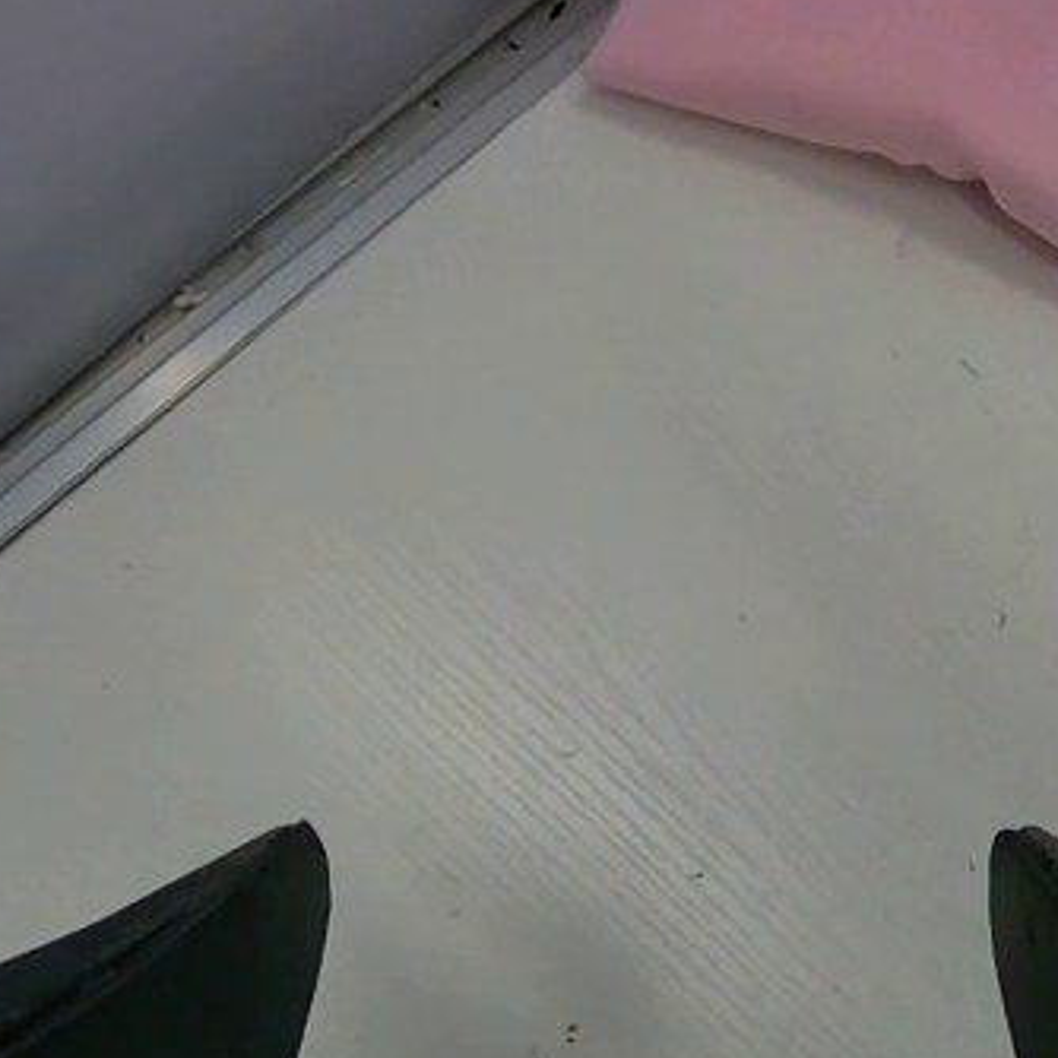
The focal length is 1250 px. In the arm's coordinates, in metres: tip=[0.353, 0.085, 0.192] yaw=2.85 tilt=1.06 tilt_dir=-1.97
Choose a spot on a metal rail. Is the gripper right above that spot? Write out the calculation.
Metal rail: pixel (172, 362)
Where the gripper would land: (564, 884)
Gap right in the picture ≈ -0.107 m
Gap up in the picture ≈ 0.134 m
Picture right, in the arm's axes = (cos(yaw), sin(yaw)) = (cos(2.85), sin(2.85)) = (-0.958, 0.287)
Picture up, in the arm's axes = (-sin(yaw), cos(yaw)) = (-0.287, -0.958)
Move = gap right × picture right + gap up × picture up = -0.107 × (-0.958, 0.287) + 0.134 × (-0.287, -0.958) = (0.064, -0.159) m
New position = tip + move = (0.353, 0.085) + (0.064, -0.159) = (0.417, -0.074) m
Length of the move = √(0.064² + (-0.159)²) = 0.171 m
Lined up (within 0.02 m)? 0.171 ≥ 0.02, so no
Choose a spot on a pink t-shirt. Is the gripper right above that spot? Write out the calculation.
Pink t-shirt: pixel (1027, 61)
Where the gripper would land: (564, 884)
Gap right in the picture ≈ 0.116 m
Gap up in the picture ≈ 0.223 m
Picture right, in the arm's axes = (cos(yaw), sin(yaw)) = (cos(2.85), sin(2.85)) = (-0.958, 0.287)
Picture up, in the arm's axes = (-sin(yaw), cos(yaw)) = (-0.287, -0.958)
Move = gap right × picture right + gap up × picture up = 0.116 × (-0.958, 0.287) + 0.223 × (-0.287, -0.958) = (-0.175, -0.180) m
New position = tip + move = (0.353, 0.085) + (-0.175, -0.180) = (0.178, -0.095) m
Length of the move = √((-0.175)² + (-0.180)²) = 0.251 m
Lined up (within 0.02 m)? 0.251 ≥ 0.02, so no
